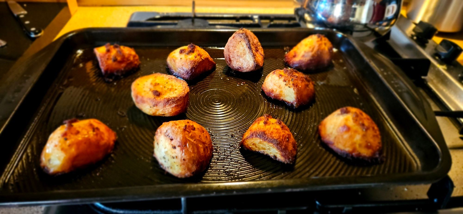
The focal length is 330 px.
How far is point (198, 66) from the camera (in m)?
0.380
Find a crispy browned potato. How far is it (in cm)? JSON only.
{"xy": [76, 146], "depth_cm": 28.8}
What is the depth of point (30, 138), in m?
0.313
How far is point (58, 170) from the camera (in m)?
0.284
